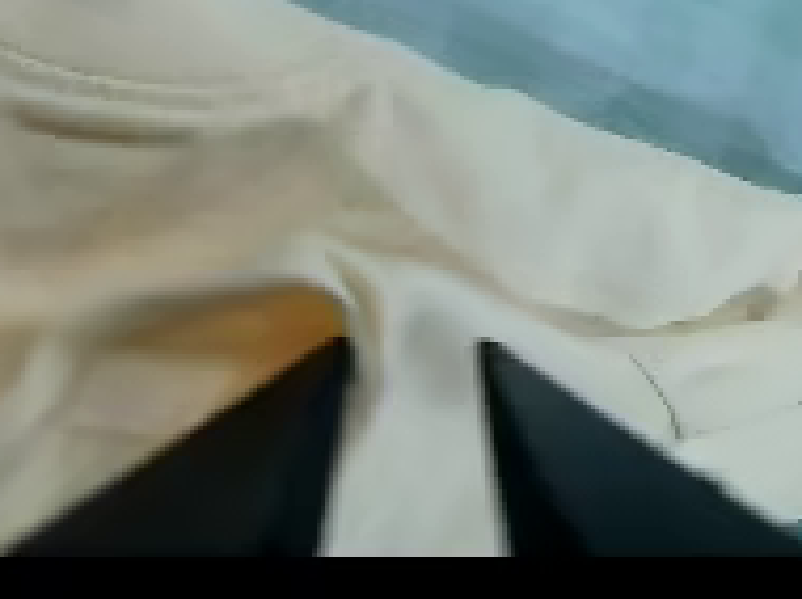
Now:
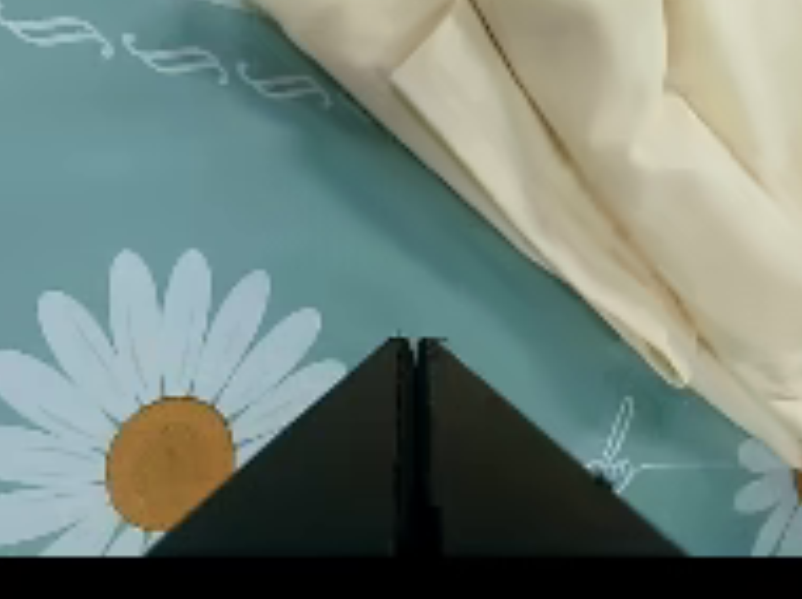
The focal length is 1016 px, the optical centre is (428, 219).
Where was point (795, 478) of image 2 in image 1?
out of view
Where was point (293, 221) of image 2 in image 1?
out of view
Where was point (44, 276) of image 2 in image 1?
out of view
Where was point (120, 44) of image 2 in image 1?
out of view
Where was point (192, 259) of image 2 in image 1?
out of view
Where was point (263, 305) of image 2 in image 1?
out of view
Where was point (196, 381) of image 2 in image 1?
out of view
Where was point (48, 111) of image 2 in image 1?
out of view
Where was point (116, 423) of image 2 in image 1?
out of view
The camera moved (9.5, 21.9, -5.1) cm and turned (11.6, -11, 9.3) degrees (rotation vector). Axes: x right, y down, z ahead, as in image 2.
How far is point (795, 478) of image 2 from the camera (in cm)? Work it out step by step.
Match in image 1: out of view, so can't triangulate
Estimated depth ~ 45.3 cm
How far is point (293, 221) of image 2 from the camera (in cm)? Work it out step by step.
Match in image 1: out of view, so can't triangulate
Estimated depth ~ 30.7 cm
